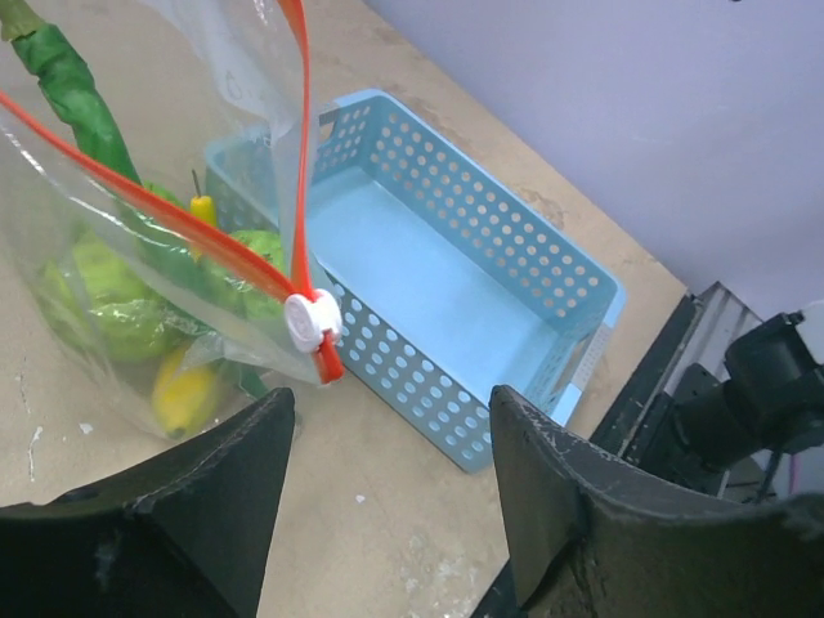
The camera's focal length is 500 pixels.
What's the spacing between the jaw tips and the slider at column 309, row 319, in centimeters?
Measured at the fingertips, my distance to the slider at column 309, row 319 is 3.4 cm.

